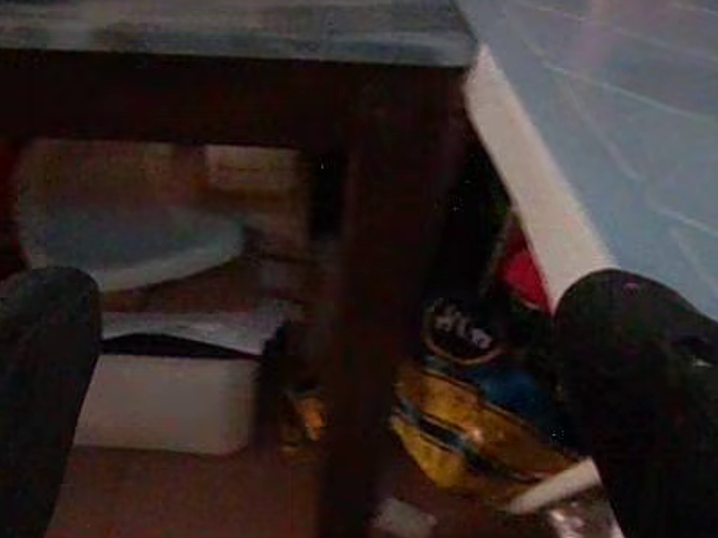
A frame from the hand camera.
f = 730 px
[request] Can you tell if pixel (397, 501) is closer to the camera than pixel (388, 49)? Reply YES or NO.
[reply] NO
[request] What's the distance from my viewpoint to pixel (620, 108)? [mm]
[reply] 374 millimetres
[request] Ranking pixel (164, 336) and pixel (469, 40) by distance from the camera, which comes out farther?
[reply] pixel (164, 336)
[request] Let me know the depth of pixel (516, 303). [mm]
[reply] 947 millimetres
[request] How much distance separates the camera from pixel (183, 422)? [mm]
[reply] 912 millimetres
